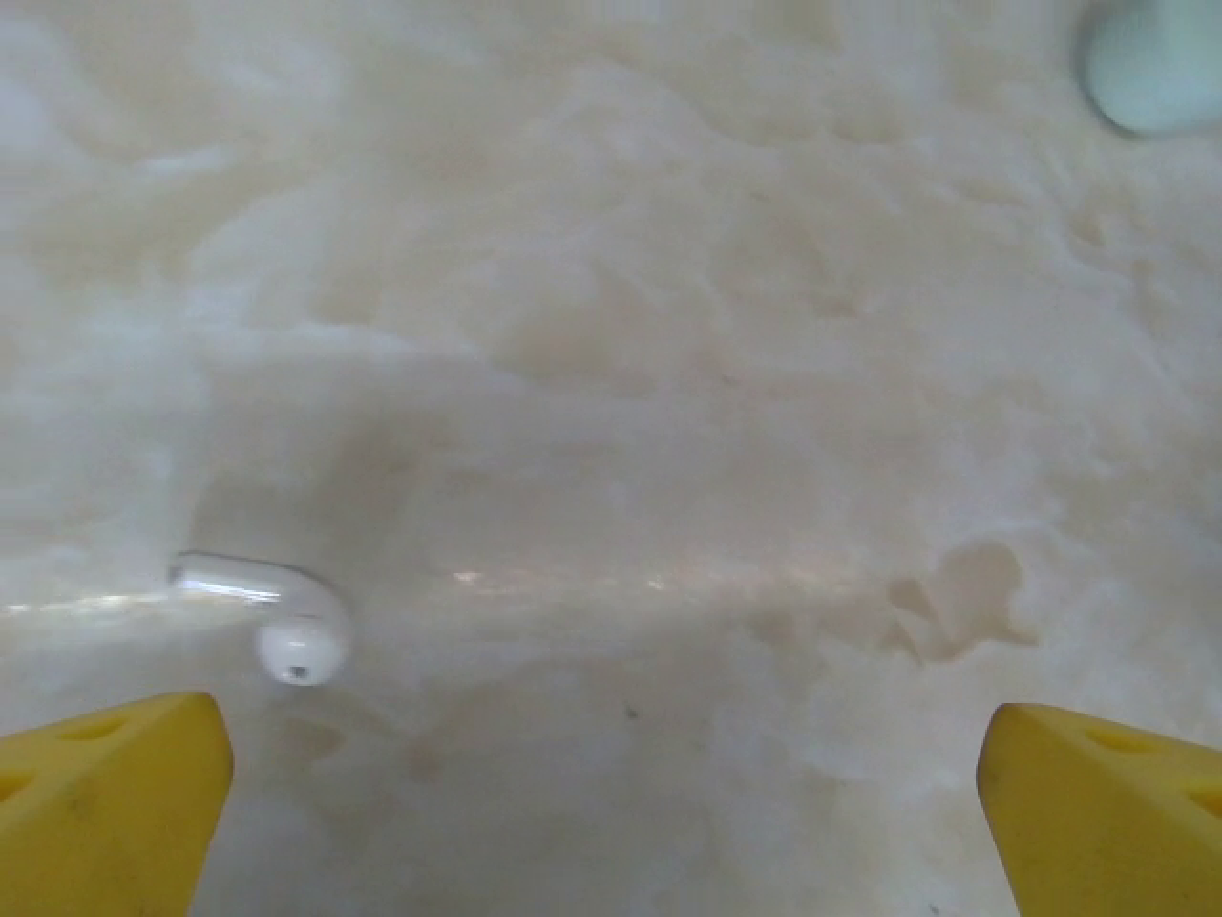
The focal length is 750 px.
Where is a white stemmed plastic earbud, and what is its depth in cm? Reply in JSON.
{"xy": [302, 644], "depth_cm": 13.0}
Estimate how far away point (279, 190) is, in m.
0.143
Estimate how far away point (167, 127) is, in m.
0.138
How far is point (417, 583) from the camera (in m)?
0.143
